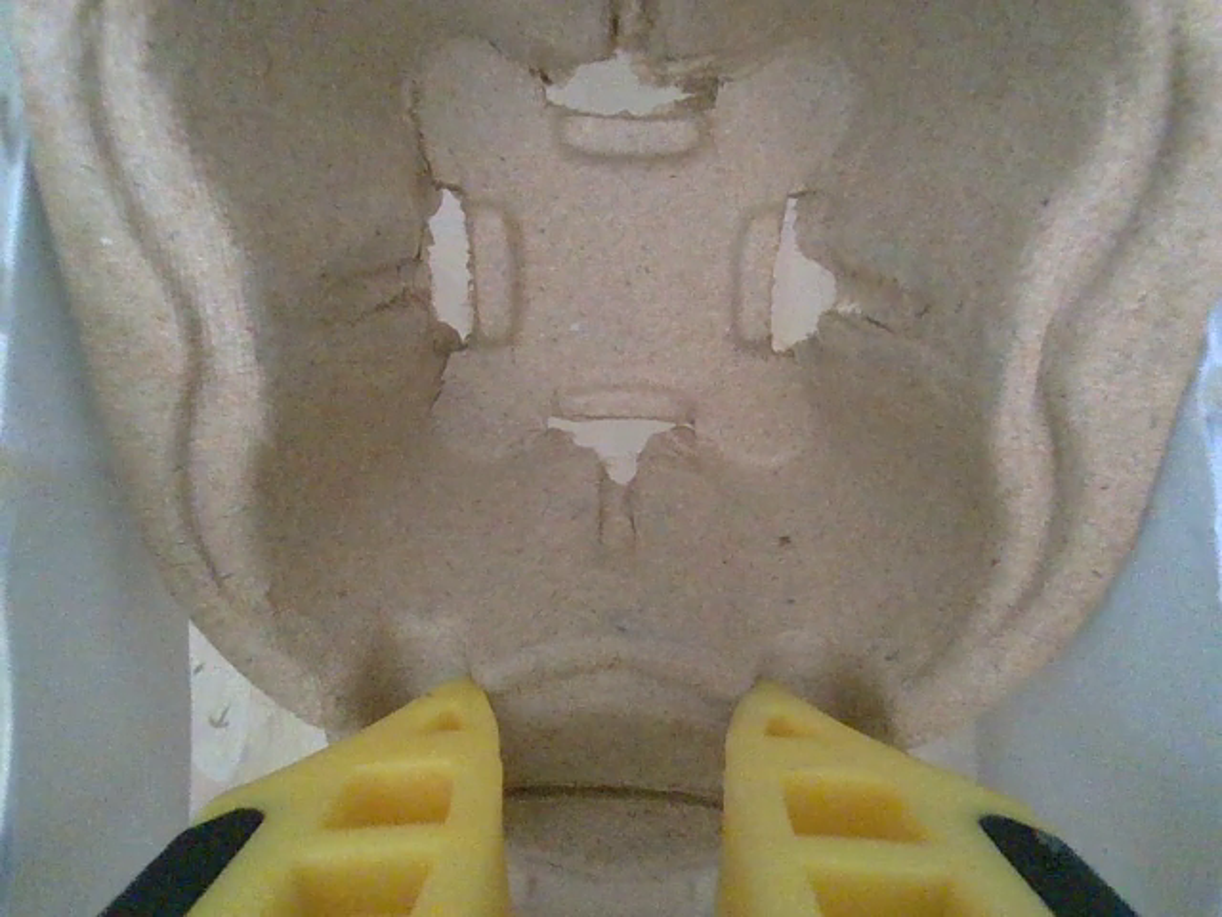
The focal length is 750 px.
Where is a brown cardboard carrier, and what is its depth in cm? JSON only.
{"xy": [881, 514], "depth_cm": 9.4}
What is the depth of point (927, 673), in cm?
8.3
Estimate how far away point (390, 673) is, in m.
0.088
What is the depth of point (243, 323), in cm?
6.9
